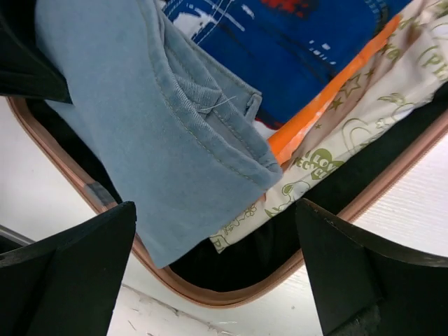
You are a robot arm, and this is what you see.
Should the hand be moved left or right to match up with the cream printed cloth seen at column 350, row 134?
right
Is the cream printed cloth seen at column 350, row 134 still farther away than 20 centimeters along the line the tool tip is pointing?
no
